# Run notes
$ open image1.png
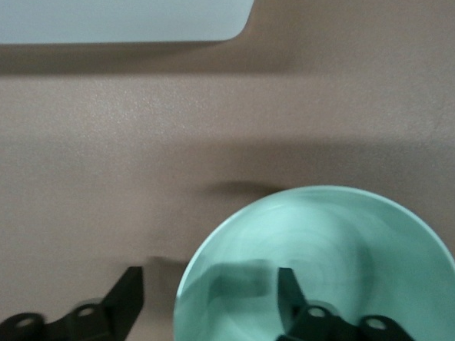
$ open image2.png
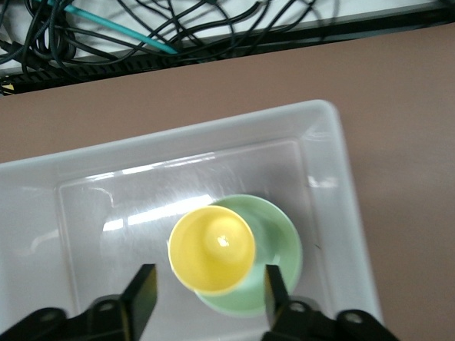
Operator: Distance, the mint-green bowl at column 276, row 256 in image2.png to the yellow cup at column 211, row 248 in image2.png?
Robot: ~7.7 cm
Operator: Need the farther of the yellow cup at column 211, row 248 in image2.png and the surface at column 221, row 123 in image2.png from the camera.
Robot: the yellow cup at column 211, row 248 in image2.png
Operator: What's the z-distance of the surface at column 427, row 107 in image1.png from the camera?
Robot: ~15.2 cm
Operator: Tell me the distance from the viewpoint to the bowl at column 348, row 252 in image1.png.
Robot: ~15.8 cm
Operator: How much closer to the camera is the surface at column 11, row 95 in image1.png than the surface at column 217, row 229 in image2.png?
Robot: 15.9 cm
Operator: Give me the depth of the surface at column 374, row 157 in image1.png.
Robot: ~15.5 cm
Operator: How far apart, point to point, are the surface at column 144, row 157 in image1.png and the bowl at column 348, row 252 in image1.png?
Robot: ~12.0 cm
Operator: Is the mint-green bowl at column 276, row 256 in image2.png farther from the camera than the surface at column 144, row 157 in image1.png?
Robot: yes
